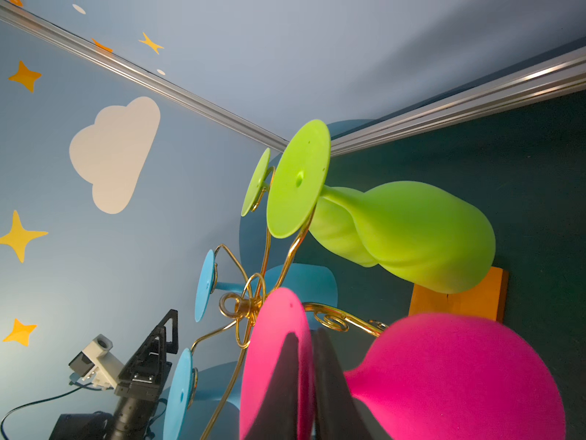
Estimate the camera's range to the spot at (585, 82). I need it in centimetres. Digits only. 24.2
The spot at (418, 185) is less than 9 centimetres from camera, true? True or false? false
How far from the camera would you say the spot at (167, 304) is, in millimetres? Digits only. 749
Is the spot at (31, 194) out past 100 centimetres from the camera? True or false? false
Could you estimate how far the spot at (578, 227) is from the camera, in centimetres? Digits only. 27.2
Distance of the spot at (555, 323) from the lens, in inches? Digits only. 10.8
